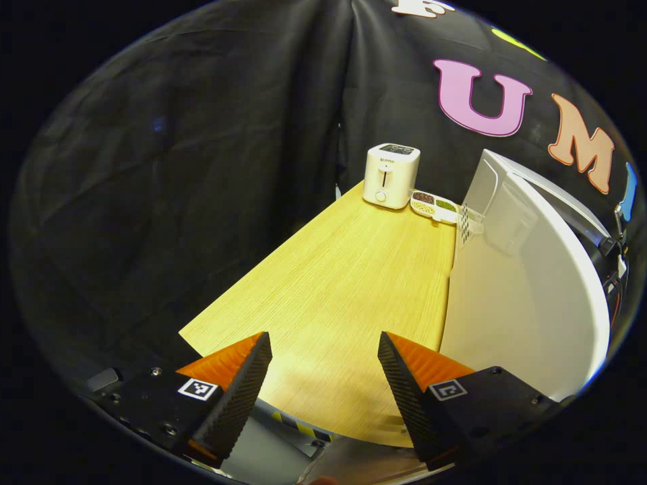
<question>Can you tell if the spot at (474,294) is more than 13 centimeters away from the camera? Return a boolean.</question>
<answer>True</answer>
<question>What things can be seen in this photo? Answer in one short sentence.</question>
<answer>A toaster, a wooden table, a white panel-like object, a small pale item with a green patch, dark curtains, colourful letters and two gripper fingers are in view.</answer>
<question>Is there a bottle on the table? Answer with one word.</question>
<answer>No</answer>
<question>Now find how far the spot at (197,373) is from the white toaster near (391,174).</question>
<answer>Looks like 55.9 centimeters.</answer>
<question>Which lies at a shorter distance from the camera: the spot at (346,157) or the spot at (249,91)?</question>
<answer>That's the spot at (249,91).</answer>
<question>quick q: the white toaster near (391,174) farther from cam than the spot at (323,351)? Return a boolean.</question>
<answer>True</answer>
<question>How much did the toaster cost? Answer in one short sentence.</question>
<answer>I can't tell the toaster's price from the photo.</answer>
